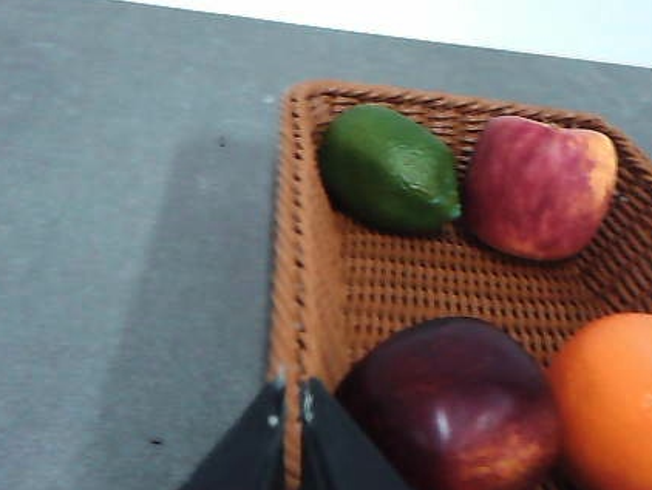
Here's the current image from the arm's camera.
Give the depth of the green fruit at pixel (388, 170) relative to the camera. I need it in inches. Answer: 13.7 inches
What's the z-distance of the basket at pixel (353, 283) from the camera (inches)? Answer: 13.2 inches
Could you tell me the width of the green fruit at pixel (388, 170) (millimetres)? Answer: 79 millimetres
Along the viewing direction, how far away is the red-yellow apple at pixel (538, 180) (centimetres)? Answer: 33.2 centimetres
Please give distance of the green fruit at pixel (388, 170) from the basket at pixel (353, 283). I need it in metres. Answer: 0.060 metres
